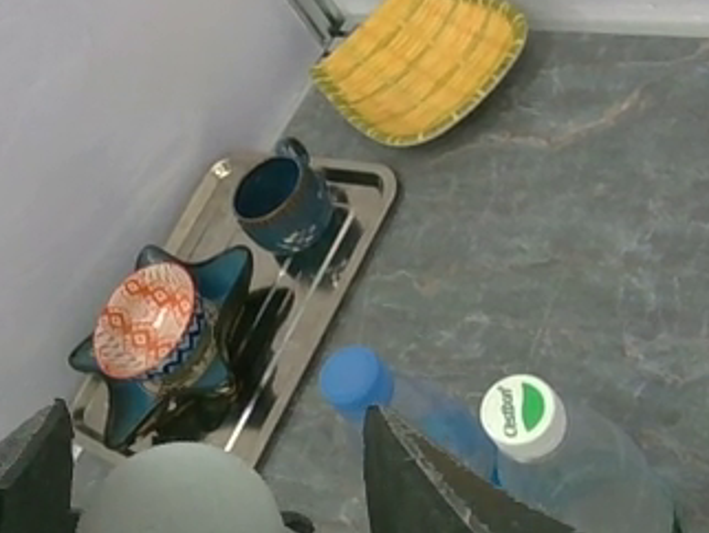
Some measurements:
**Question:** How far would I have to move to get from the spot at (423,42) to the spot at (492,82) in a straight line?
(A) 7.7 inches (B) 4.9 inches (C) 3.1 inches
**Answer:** B

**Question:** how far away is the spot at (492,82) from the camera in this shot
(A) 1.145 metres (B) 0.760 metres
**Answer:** B

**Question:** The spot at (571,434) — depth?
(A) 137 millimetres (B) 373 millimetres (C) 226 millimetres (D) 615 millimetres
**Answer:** B

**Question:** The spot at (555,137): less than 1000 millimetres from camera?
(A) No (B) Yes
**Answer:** B

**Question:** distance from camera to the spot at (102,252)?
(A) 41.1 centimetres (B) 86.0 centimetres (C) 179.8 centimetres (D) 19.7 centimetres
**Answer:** B

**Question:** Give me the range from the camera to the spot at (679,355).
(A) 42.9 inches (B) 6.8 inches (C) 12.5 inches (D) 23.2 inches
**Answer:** D

